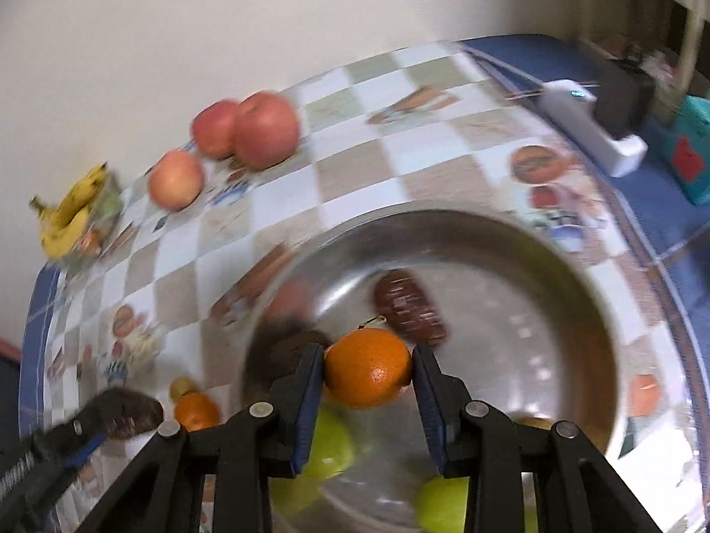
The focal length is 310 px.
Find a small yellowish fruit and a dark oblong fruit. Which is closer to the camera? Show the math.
Small yellowish fruit: at (181, 386), depth ≈ 20.2 cm
Dark oblong fruit: at (408, 309), depth ≈ 17.4 cm
Comparison: 17.4 < 20.2
Closer: dark oblong fruit
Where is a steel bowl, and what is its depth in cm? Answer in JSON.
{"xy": [592, 288], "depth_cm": 14.1}
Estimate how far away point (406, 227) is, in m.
0.199
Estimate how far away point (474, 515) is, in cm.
4.4
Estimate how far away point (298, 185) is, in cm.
26.9
